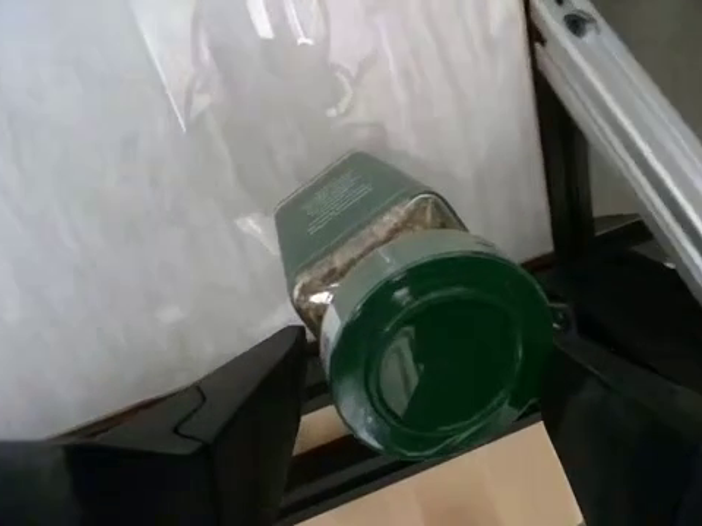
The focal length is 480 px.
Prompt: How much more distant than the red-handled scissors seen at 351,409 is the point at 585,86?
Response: no red-handled scissors in this image

